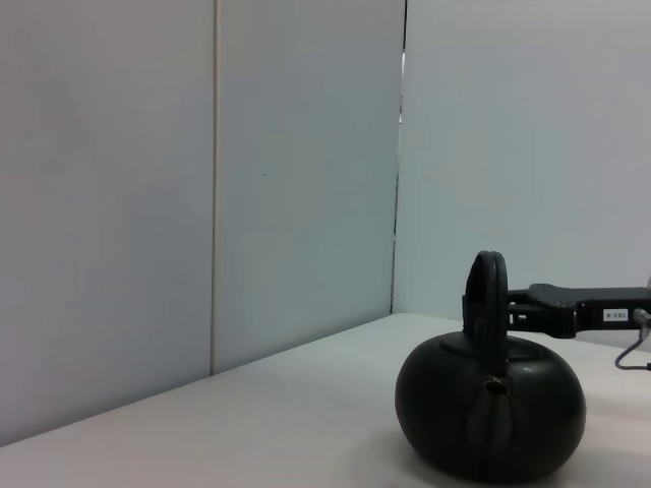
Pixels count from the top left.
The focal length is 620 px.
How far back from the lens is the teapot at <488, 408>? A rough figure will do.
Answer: Roughly 395 millimetres.
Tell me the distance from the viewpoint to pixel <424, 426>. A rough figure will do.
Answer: Roughly 429 millimetres.
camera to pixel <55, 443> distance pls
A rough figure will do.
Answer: Roughly 482 millimetres.
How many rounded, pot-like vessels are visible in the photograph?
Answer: There is one rounded vessel visible.
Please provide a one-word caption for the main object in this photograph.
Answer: Kettle
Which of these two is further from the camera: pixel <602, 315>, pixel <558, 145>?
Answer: Pixel <558, 145>.
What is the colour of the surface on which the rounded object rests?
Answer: The surface is white.
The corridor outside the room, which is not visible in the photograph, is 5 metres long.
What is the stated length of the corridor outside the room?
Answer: The corridor is stated to be 5 metres long.
